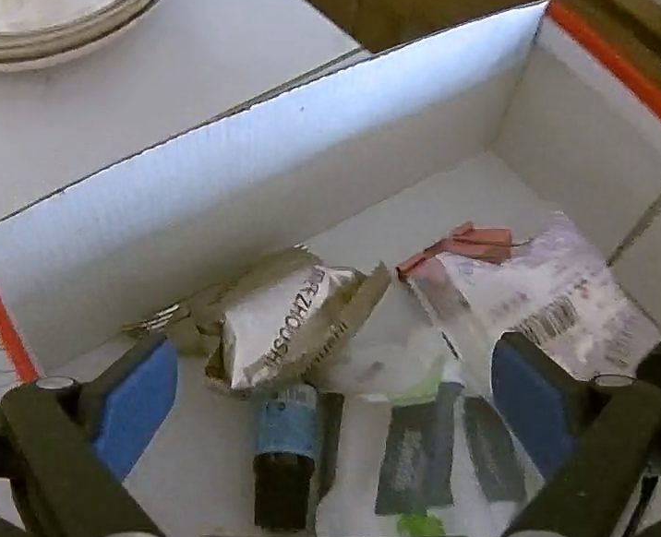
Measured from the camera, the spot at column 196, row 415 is 27.8 cm away.
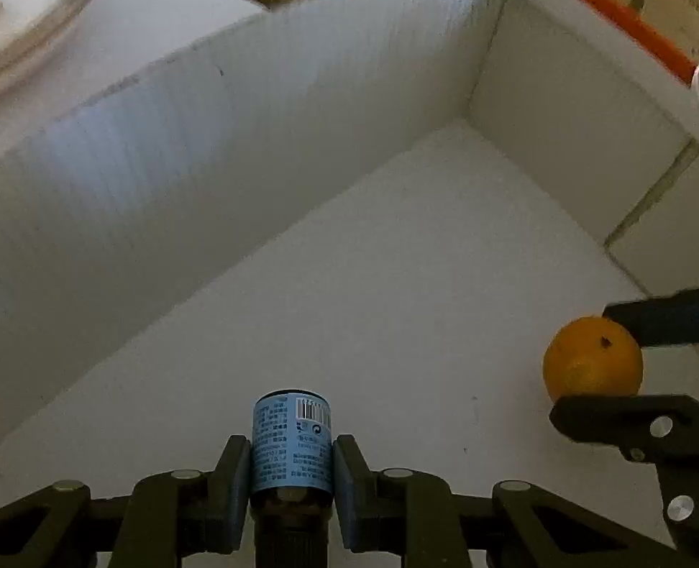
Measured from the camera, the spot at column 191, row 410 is 17.9 cm away.
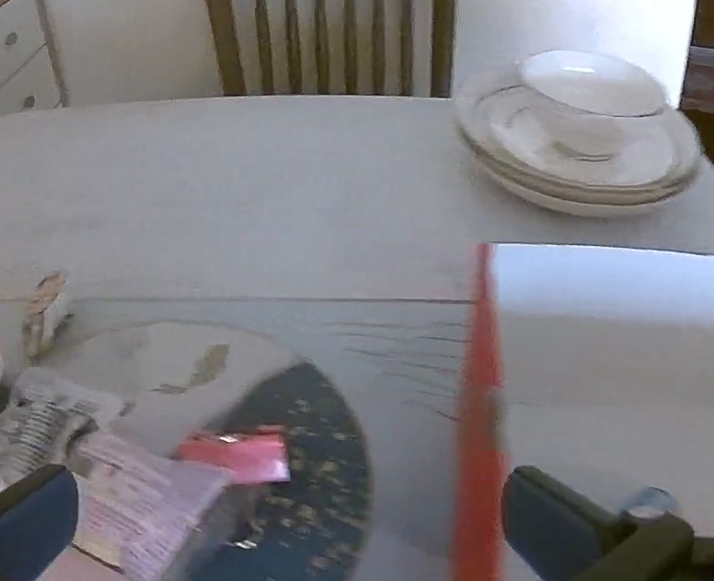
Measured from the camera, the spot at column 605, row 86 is 43.8 cm away.
